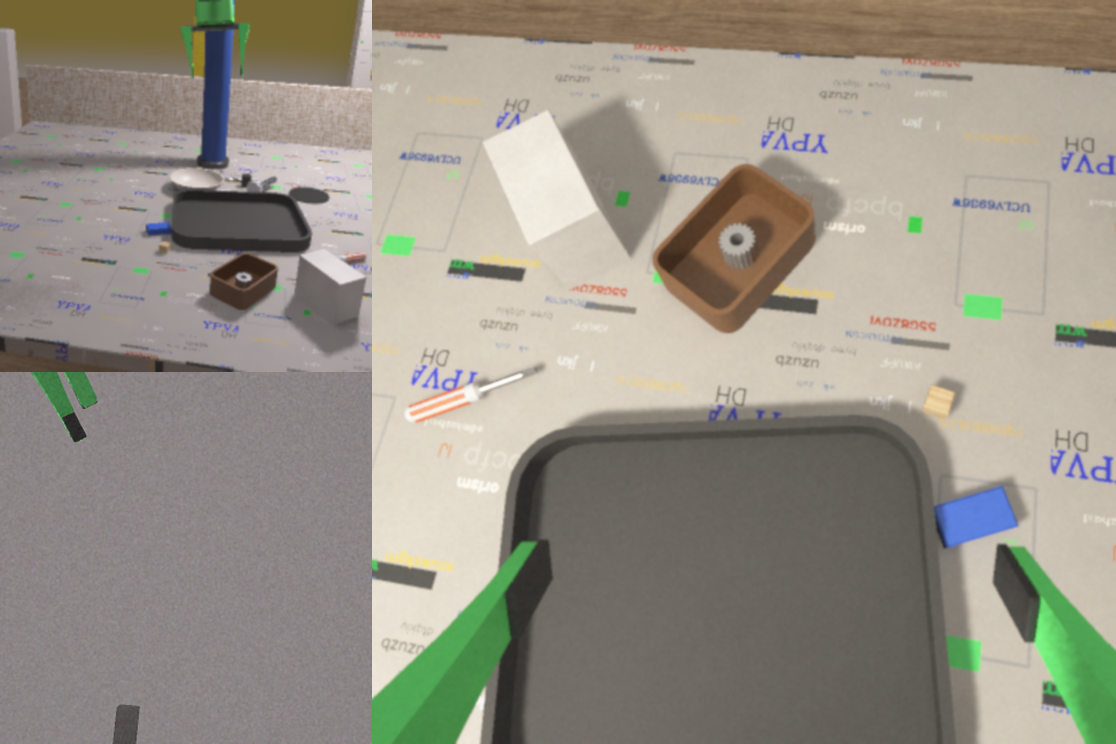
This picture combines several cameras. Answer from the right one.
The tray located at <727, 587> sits 42.6 cm from the camera.
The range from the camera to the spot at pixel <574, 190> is 45.1 cm.
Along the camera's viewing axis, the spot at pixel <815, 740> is 39.2 cm out.
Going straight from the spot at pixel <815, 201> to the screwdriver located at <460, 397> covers 30.1 cm.
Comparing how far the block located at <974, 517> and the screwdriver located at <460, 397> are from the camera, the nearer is the block.
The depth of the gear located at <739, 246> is 47.5 cm.
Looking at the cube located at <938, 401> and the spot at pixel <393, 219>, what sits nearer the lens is the cube located at <938, 401>.
